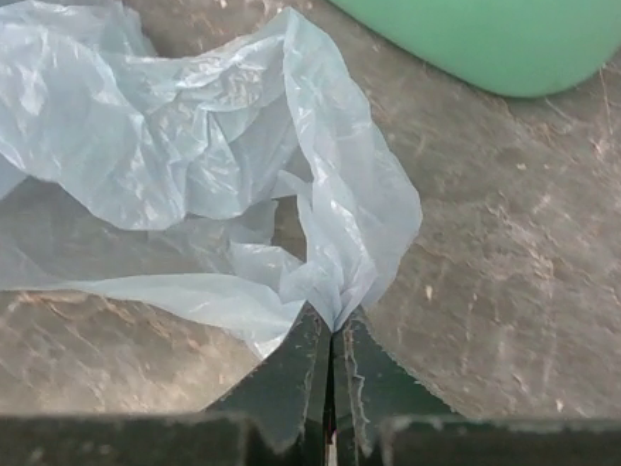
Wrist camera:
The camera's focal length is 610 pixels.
how far away is the spot at pixel (x=23, y=148) from the camera in this shot
No need to be exact.
=> 20 centimetres
how far away is the spot at pixel (x=461, y=176) from the camera in this shot
No need to be exact.
=> 29 centimetres
how far away is the spot at pixel (x=371, y=245) from the camera in this shot
No need to be exact.
=> 14 centimetres
how far away is the spot at pixel (x=0, y=334) from the camera in this shot
No need to be exact.
=> 29 centimetres
how far away is the spot at pixel (x=534, y=303) from the camera in this shot
No need to be exact.
=> 27 centimetres
how far away is the spot at pixel (x=429, y=55) from the camera in this shot
No need to be exact.
=> 29 centimetres
